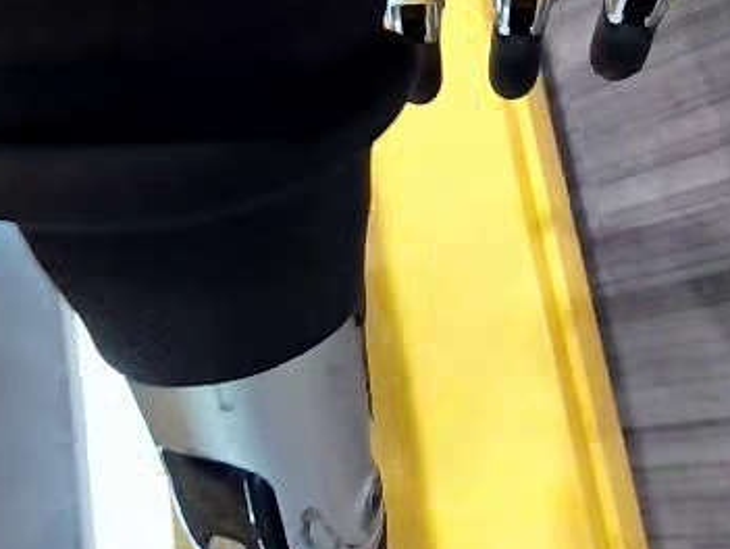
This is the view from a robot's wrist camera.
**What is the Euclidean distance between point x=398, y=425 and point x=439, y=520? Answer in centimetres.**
Between point x=398, y=425 and point x=439, y=520, the distance is 7.2 cm.

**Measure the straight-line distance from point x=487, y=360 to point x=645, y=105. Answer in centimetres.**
As the crow flies, point x=487, y=360 to point x=645, y=105 is 32.8 cm.

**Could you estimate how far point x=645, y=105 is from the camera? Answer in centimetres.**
Point x=645, y=105 has a depth from the camera of 58.7 cm.

